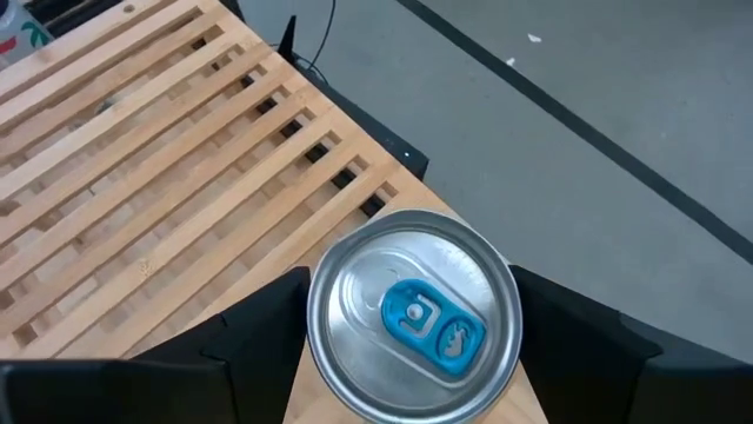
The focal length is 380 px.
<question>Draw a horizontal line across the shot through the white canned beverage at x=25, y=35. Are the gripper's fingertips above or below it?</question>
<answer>below</answer>
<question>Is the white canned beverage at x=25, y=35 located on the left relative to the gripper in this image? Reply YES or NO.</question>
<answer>YES</answer>
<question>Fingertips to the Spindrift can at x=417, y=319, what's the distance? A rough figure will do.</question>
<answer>0.02 meters</answer>
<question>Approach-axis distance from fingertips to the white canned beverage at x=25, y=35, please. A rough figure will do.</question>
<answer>0.27 meters</answer>
